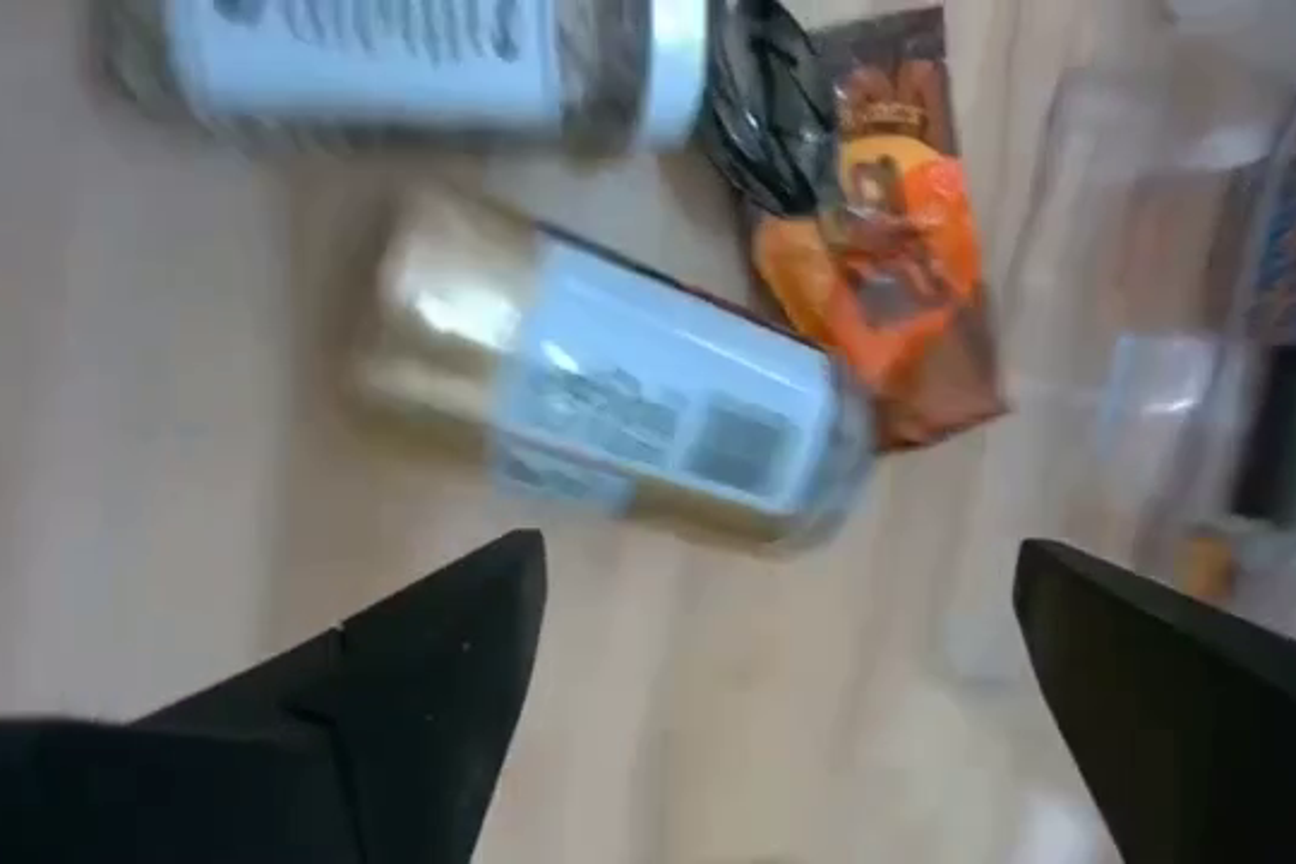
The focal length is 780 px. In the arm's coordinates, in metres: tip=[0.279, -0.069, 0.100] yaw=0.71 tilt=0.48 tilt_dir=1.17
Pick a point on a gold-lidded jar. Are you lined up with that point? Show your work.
Gold-lidded jar: pixel (606, 421)
Going straight down, the gripper lands at: (639, 484)
Error right in the image: about -0.007 m
Error up in the image: about 0.014 m
Image right, in the arm's axes = (cos(yaw), sin(yaw)) = (cos(0.71), sin(0.71)) = (0.758, 0.652)
Image up, in the arm's axes = (-sin(yaw), cos(yaw)) = (-0.652, 0.758)
Move = error right * image right + error up * image up = -0.007 * (0.758, 0.652) + 0.014 * (-0.652, 0.758) = (-0.014, 0.006) m
New position = tip + move = (0.279, -0.069) + (-0.014, 0.006) = (0.265, -0.063) m
Length of the move = sqrt((-0.014)^2 + 0.006^2) = 0.015 m
Lined up (within 0.02 m)? 0.015 < 0.02, so yes
